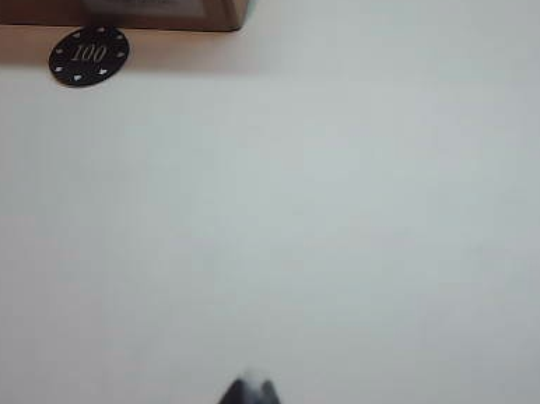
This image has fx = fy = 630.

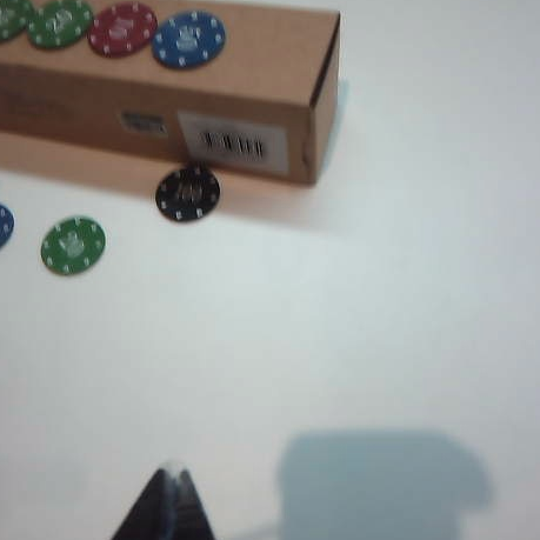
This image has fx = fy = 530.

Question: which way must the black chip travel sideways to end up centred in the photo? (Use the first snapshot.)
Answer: right

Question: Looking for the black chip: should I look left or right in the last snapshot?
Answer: left

